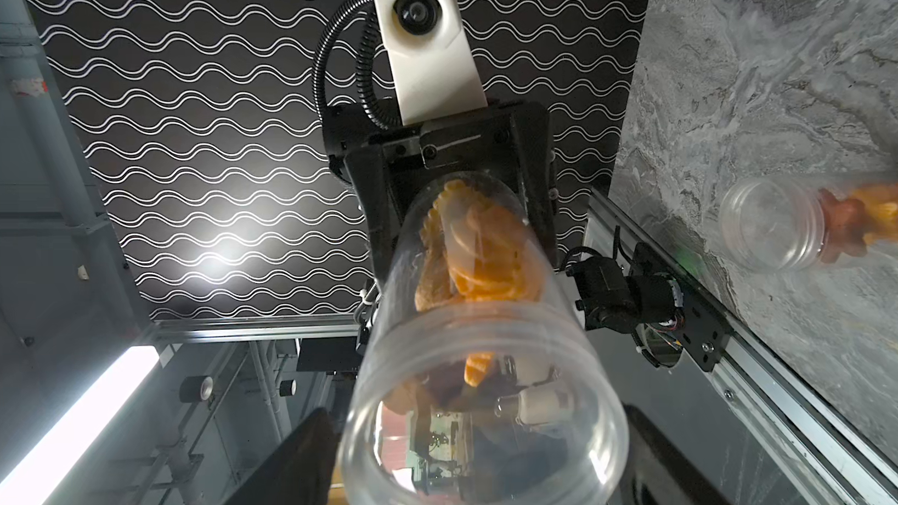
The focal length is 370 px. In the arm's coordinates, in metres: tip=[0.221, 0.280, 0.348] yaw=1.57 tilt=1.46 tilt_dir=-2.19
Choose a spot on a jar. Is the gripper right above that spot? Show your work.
Jar: pixel (794, 223)
Going straight down, the gripper lands at: (478, 429)
Offset right in the image ≈ -0.100 m, after correcting for the viewing angle (in raw pixels, the point is right of the landing spot)
Offset up in the image ≈ 0.070 m
Image right, in the arm's axes = (cos(yaw), sin(yaw)) = (cos(1.57), sin(1.57)) = (0.001, 1.000)
Image up, in the arm's axes = (-sin(yaw), cos(yaw)) = (-1.000, 0.001)
Move = offset right × image right + offset up × image up = -0.100 × (0.001, 1.000) + 0.070 × (-1.000, 0.001) = (-0.070, -0.100) m
Goal = tip + move = (0.221, 0.280) + (-0.070, -0.100) = (0.151, 0.180) m
Length of the move = √((-0.070)² + (-0.100)²) = 0.122 m
Lined up (within 0.02 m)? 0.122 ≥ 0.02, so no
